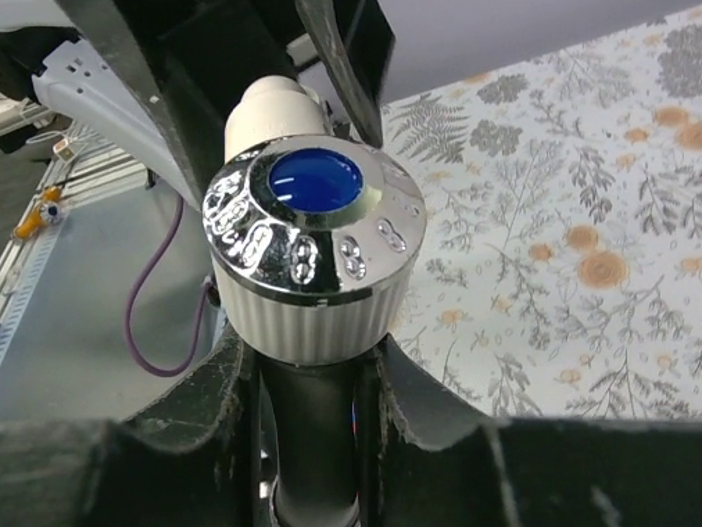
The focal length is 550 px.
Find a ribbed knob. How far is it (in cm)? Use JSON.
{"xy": [314, 219], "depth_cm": 8.7}
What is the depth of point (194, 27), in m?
0.221
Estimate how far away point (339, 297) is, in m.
0.083
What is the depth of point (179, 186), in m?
0.528
